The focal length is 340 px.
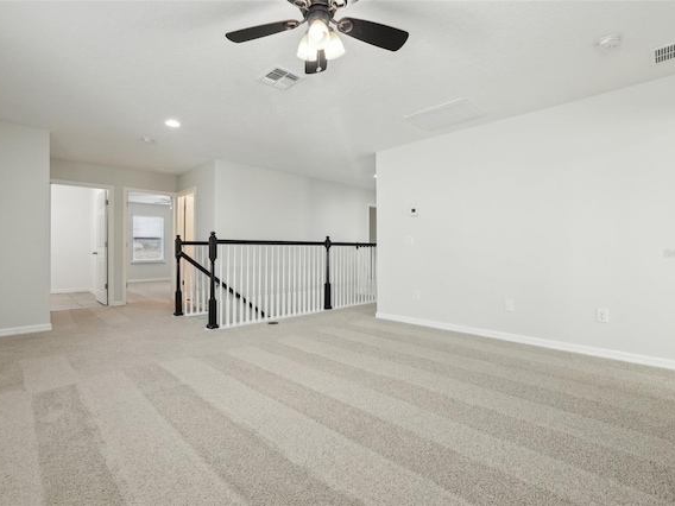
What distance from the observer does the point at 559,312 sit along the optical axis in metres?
3.44

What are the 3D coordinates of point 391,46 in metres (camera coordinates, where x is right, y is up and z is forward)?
(0.31, 1.19, 1.97)

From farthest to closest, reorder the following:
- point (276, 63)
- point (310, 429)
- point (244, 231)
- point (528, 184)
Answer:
1. point (244, 231)
2. point (528, 184)
3. point (276, 63)
4. point (310, 429)

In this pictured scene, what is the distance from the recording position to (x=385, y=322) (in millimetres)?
4558

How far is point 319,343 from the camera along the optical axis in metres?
3.47

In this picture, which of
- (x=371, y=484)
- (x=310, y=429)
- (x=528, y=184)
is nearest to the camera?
(x=371, y=484)

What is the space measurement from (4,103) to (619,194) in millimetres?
5893

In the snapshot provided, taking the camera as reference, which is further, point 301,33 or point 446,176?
point 446,176

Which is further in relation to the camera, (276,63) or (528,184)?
(528,184)

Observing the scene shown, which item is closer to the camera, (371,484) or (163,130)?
(371,484)

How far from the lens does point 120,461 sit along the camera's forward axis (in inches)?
59.3

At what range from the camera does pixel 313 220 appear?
7005 millimetres

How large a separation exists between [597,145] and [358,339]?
2.95m

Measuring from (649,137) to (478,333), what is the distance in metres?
2.38

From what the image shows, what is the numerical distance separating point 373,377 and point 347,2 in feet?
8.23

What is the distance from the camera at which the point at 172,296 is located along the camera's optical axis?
6.93 metres

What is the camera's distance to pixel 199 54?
250 centimetres

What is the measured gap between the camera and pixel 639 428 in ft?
6.33

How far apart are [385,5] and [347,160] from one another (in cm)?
355

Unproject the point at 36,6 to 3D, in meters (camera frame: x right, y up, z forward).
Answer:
(-1.81, 1.48, 1.97)

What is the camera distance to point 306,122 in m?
3.90

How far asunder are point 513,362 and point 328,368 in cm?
161

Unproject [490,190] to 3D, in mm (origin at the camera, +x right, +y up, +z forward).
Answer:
(1718, 704, 3904)
